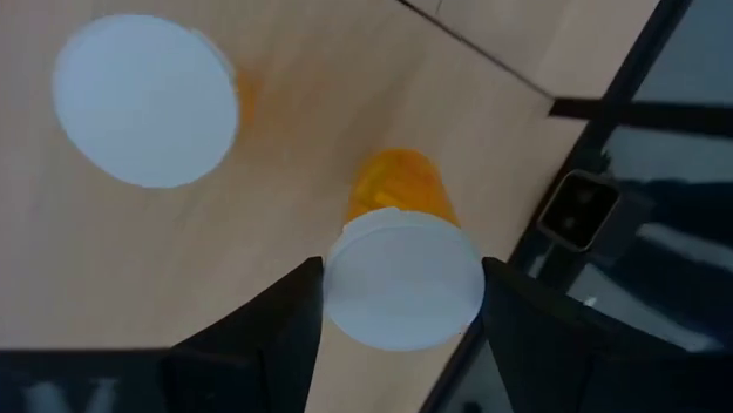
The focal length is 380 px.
Prompt: Find the depth of the spot at column 556, row 363.
A) 279 mm
B) 137 mm
C) 67 mm
Response: C

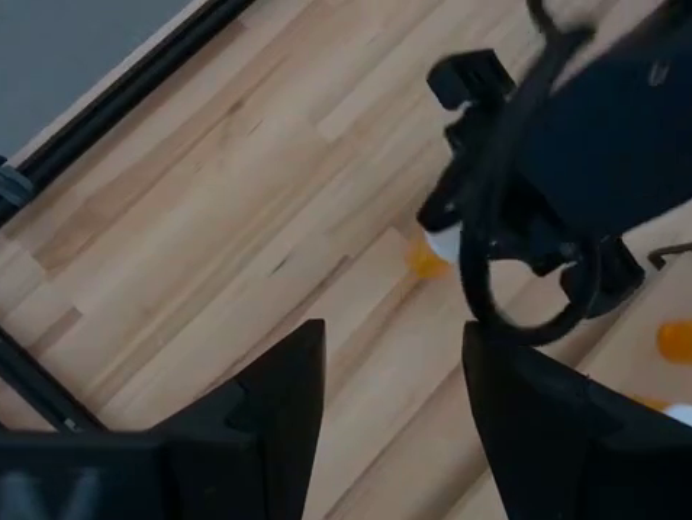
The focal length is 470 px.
Prompt: Find the depth of the spot at column 31, row 387.
A) 1188 mm
B) 394 mm
C) 227 mm
D) 684 mm
Response: B

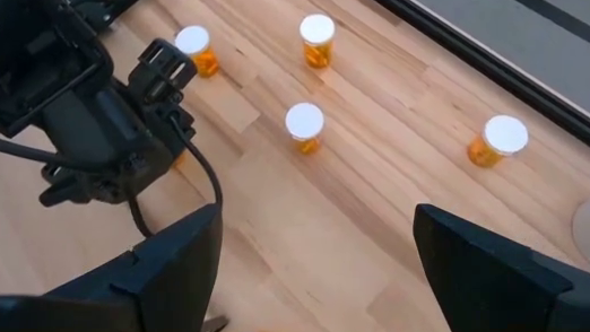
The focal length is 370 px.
Prompt: Find the depth of the spot at column 93, row 127.
A) 164 mm
B) 326 mm
C) 231 mm
D) 460 mm
Response: C

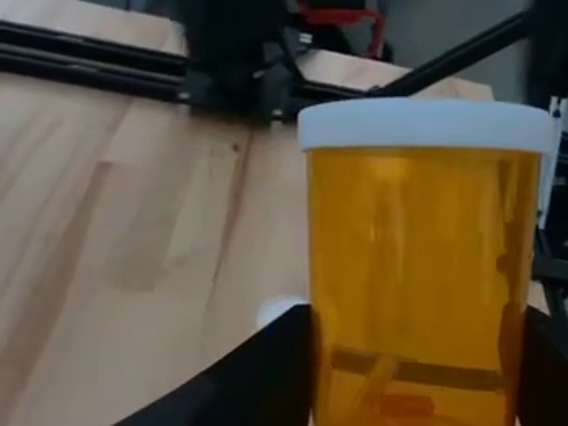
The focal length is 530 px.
Prompt: Find the depth of the spot at column 111, row 128.
A) 1249 mm
B) 623 mm
Response: B

